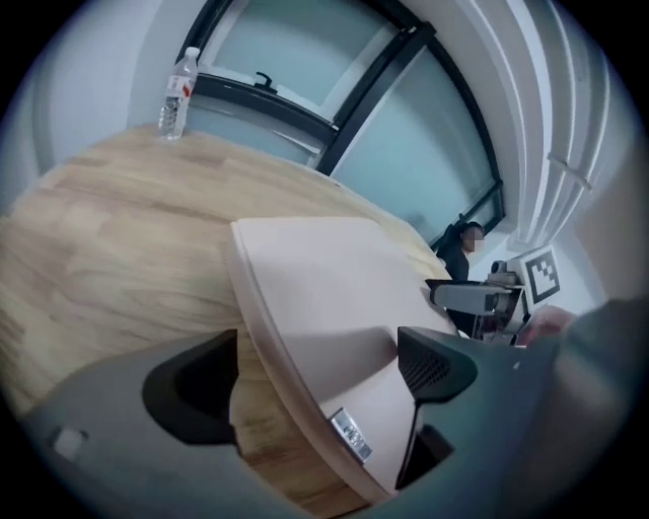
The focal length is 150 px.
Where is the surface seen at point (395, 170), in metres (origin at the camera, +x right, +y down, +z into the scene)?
(0.516, -0.612, 0.945)

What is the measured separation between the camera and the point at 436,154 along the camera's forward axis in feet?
2.84

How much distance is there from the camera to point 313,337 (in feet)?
0.24

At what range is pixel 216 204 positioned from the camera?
7.36 inches

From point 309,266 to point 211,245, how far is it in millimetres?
125

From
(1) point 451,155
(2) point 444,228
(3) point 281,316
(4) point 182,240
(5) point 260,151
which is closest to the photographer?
(3) point 281,316

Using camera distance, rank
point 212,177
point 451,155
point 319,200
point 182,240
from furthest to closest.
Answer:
1. point 451,155
2. point 319,200
3. point 212,177
4. point 182,240

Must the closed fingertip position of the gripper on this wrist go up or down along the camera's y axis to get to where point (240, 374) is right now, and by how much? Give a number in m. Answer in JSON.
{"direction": "down", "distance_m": 0.037}

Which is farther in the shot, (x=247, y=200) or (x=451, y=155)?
(x=451, y=155)

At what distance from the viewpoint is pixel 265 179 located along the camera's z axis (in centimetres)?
30.1

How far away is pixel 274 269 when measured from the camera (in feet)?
0.29

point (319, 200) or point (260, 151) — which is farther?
point (260, 151)

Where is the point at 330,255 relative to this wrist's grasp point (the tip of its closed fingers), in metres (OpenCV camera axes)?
(-0.003, -0.054, 0.004)

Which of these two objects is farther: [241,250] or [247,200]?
[247,200]

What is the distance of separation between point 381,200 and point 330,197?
34.08 inches

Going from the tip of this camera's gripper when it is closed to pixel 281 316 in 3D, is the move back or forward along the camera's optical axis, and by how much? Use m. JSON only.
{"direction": "back", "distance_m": 0.037}

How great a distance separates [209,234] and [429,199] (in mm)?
1581

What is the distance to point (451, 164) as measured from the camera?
0.93m

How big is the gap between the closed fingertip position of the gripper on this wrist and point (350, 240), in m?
0.07

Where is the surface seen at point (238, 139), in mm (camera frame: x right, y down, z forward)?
(-454, -635, 644)

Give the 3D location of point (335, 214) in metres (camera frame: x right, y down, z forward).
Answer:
(0.029, -0.103, 0.363)

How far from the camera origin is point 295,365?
0.199ft

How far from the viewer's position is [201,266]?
0.422 feet

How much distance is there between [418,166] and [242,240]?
131.1 cm

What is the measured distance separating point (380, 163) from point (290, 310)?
3.676ft

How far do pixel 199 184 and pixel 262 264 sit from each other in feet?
0.74

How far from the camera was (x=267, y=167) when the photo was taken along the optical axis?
1.152 ft
